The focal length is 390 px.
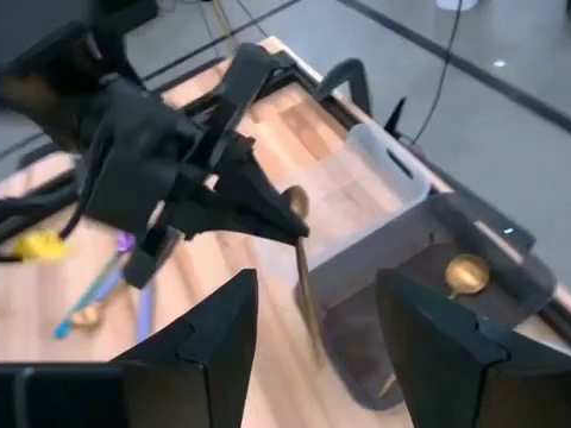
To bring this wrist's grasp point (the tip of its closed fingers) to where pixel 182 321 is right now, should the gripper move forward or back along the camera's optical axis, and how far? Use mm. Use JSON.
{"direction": "back", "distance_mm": 39}

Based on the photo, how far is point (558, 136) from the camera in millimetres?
1530

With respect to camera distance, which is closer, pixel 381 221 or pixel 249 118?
pixel 381 221

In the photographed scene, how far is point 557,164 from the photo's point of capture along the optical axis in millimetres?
1456

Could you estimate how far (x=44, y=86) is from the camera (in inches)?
7.77

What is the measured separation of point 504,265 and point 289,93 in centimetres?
47.2

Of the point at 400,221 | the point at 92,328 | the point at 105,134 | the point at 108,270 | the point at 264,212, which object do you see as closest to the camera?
the point at 105,134

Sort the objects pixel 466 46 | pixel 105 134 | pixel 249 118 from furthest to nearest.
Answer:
pixel 466 46 > pixel 249 118 > pixel 105 134

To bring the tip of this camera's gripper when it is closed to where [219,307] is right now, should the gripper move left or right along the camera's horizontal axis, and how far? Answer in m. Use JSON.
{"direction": "left", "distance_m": 0.024}

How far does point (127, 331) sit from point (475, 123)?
1663 mm

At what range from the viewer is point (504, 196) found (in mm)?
1428

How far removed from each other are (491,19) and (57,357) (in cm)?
245.9

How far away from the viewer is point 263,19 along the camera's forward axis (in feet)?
9.006

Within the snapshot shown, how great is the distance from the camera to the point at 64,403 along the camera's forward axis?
3.4 centimetres

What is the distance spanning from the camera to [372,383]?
384 mm

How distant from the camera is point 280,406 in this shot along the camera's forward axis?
0.395 metres

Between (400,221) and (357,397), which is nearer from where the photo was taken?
(357,397)

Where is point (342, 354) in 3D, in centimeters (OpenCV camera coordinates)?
(6.0, 15.1, 40.8)

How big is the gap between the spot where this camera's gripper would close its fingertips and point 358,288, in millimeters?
348

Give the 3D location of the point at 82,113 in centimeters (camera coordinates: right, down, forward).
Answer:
(-11.9, -5.9, 22.4)

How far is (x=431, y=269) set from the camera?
1.427 feet

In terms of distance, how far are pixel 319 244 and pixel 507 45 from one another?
1994 mm

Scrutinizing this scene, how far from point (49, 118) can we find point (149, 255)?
10.4cm

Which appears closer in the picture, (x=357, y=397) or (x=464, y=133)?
(x=357, y=397)

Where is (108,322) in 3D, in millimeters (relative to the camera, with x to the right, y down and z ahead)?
(-236, 146, 510)

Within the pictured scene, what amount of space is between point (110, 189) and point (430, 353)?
0.578 feet

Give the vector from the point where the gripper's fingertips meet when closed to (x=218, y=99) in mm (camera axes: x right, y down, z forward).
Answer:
(-52, -90, 128)
